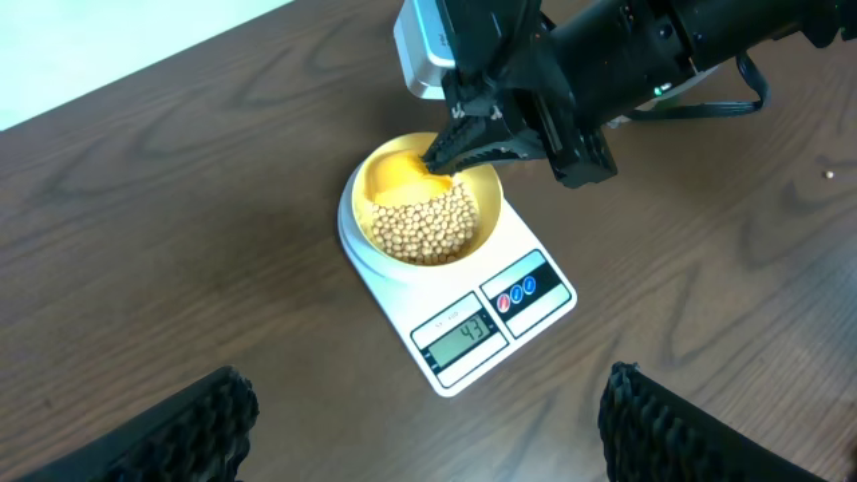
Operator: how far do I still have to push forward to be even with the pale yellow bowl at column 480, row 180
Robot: 29 cm
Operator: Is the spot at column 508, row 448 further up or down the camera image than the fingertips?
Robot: down
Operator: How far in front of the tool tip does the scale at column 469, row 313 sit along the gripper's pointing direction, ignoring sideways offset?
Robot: 24 cm
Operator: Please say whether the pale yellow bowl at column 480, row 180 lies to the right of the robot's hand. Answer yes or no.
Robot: yes
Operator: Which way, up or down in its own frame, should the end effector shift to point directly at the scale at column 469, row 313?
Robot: down
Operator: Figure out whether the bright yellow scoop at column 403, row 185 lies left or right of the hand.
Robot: left
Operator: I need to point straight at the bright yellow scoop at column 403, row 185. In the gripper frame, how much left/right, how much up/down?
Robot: 2 cm left / 3 cm down
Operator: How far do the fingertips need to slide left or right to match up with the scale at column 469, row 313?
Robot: 3 cm right
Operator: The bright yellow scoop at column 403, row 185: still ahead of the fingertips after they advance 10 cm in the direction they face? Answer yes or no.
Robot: yes
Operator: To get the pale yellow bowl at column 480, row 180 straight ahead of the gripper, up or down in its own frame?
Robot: down
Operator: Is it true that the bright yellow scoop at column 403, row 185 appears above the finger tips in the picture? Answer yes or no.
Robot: yes
